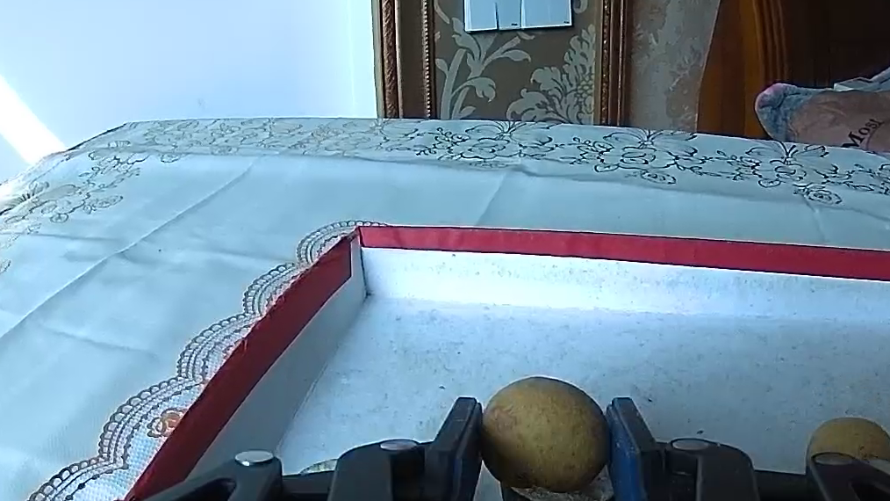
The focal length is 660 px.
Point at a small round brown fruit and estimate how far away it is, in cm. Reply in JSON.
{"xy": [543, 431], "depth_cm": 13.7}
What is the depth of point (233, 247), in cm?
34.9
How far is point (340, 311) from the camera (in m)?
0.269
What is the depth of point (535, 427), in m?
0.138
